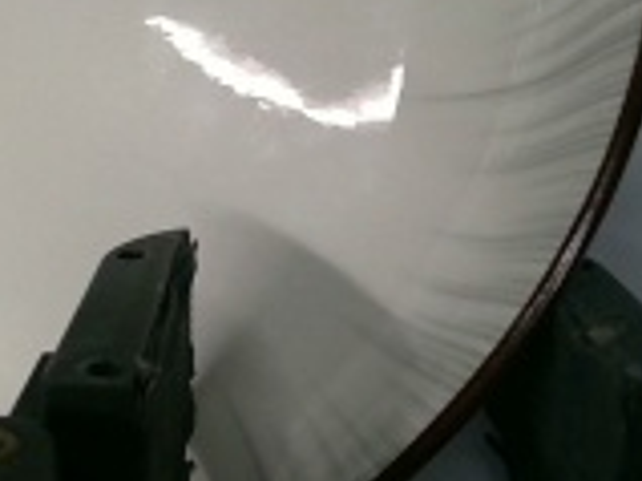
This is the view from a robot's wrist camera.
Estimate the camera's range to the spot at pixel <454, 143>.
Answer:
The range from the camera to the spot at pixel <454, 143> is 99 millimeters.
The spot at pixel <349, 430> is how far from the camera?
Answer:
In this image, the depth of the spot at pixel <349, 430> is roughly 89 millimeters.
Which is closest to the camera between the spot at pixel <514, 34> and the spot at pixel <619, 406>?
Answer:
Checking the spot at pixel <514, 34> against the spot at pixel <619, 406>, the one with less depth is the spot at pixel <619, 406>.
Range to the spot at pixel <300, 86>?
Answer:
The estimated depth of the spot at pixel <300, 86> from the camera is 111 millimeters.
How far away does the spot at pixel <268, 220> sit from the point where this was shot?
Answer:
The image puts the spot at pixel <268, 220> at a depth of 106 millimeters.
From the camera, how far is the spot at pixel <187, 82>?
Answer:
The depth at the spot at pixel <187, 82> is 118 millimeters.
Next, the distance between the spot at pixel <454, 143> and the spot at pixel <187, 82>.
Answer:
Measured point to point, the spot at pixel <454, 143> and the spot at pixel <187, 82> are 40 millimeters apart.
